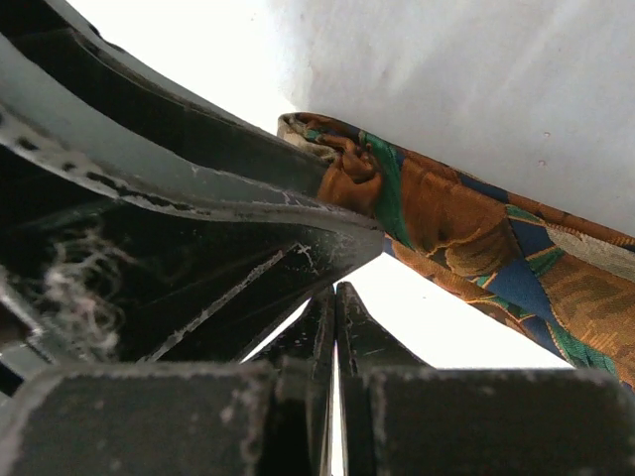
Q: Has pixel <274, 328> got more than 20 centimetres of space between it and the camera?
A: no
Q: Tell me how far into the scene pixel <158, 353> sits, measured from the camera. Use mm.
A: roughly 96 millimetres
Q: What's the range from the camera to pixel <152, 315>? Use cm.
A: roughly 9.3 centimetres
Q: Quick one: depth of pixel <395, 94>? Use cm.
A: roughly 14.2 centimetres
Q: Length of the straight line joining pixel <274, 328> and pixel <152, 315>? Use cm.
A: roughly 3.7 centimetres
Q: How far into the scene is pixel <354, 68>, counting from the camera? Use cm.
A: roughly 14.9 centimetres
